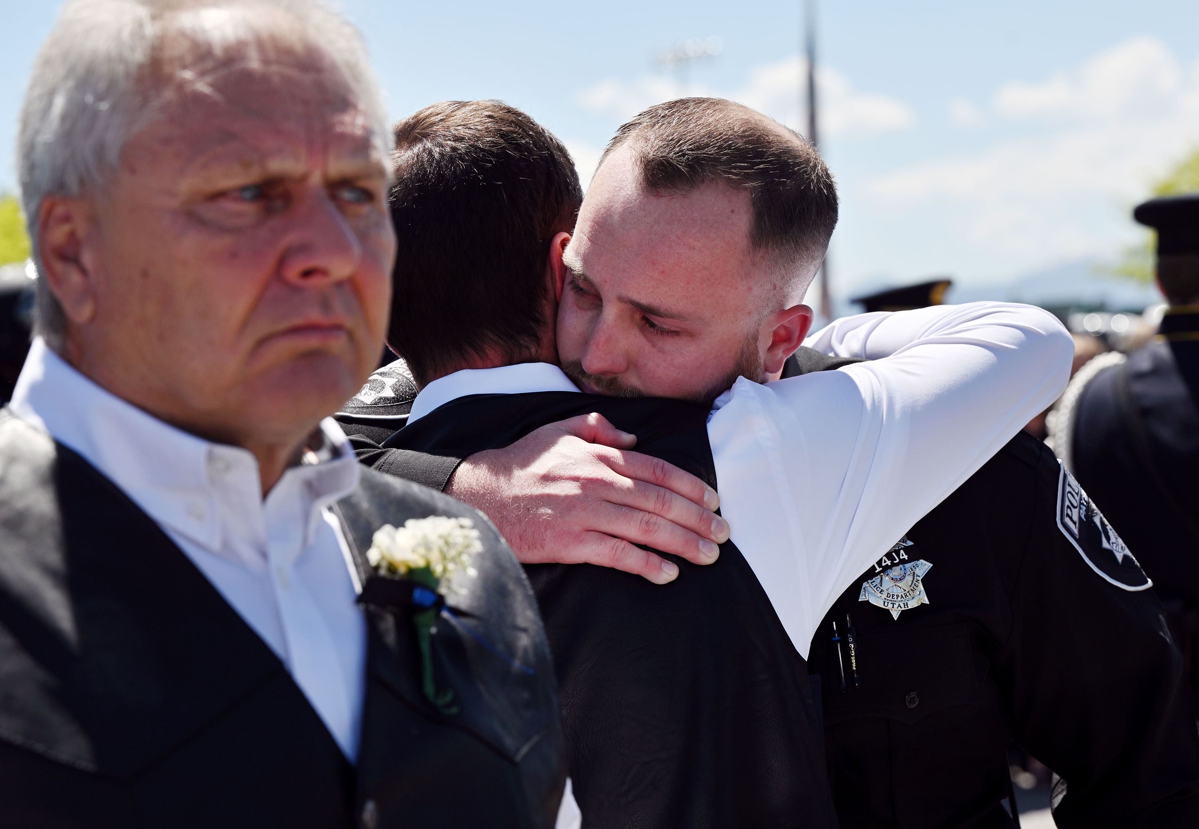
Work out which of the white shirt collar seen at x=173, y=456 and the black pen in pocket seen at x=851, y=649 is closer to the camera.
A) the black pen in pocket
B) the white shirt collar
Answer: B
